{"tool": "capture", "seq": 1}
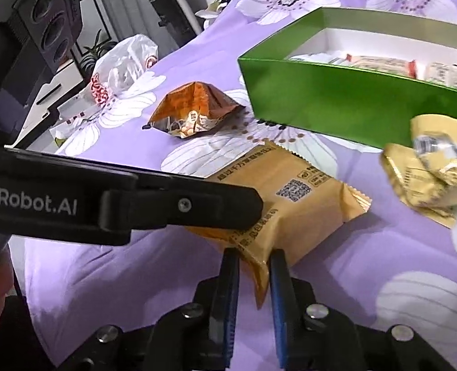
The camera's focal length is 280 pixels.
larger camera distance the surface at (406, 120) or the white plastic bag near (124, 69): The white plastic bag near (124, 69).
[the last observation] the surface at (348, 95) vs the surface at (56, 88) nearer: The surface at (348, 95).
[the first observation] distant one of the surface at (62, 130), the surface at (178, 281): The surface at (62, 130).
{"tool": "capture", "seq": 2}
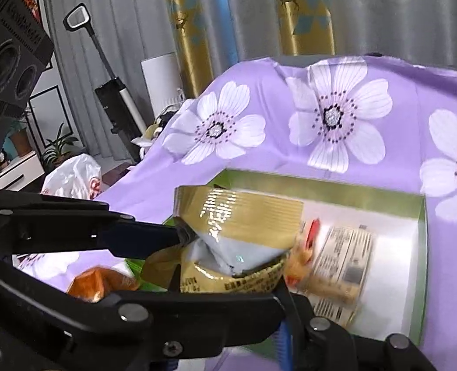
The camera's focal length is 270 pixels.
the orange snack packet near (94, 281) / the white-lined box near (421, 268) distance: 0.34m.
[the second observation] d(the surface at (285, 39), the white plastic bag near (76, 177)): 0.87m.
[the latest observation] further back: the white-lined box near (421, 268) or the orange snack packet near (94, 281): The orange snack packet.
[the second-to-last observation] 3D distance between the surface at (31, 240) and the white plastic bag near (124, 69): 0.65m.
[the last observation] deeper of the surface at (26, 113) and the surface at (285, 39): The surface at (26, 113).
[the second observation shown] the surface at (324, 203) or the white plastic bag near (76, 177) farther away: The white plastic bag near (76, 177).
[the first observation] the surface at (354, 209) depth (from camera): 0.13m.
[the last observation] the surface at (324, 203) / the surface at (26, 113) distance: 2.39m.
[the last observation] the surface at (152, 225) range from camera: 0.12m.
